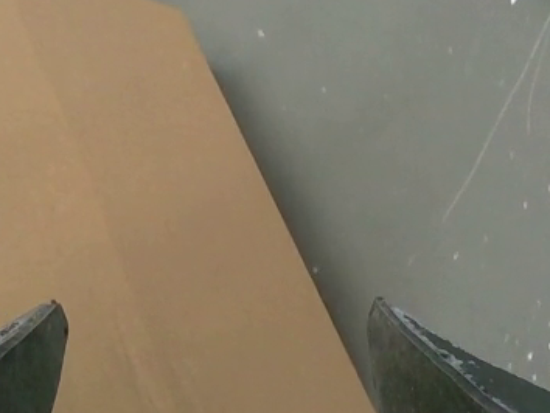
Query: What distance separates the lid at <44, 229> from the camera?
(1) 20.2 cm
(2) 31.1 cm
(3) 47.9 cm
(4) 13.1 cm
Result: 1
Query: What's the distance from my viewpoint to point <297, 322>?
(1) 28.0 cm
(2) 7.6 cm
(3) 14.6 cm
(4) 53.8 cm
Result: 1
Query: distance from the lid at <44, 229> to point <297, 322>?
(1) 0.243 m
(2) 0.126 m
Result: 2
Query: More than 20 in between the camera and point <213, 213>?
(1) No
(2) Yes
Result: 1
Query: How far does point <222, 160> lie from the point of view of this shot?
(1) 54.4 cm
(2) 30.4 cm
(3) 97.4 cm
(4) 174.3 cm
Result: 2
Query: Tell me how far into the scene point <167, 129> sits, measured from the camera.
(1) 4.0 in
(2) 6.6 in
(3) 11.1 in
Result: 3
